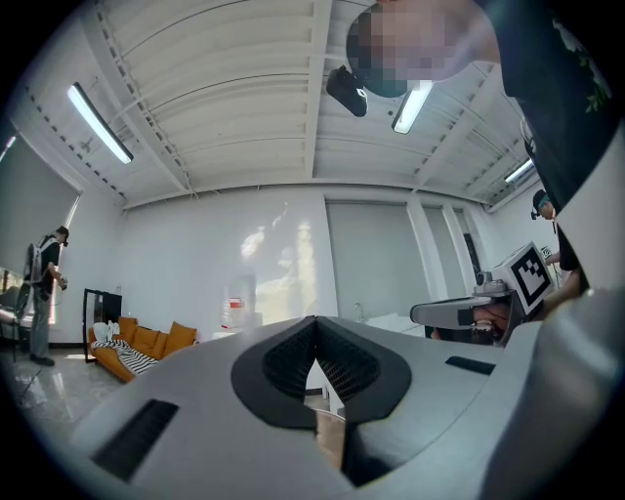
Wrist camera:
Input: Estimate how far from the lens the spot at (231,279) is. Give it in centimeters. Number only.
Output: 161.4
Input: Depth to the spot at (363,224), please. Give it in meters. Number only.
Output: 2.178
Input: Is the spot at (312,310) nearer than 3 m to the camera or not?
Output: Yes
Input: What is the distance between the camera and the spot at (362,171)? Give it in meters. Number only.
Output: 2.097
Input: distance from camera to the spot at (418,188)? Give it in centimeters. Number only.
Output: 221.3
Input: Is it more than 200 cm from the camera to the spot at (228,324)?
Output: No
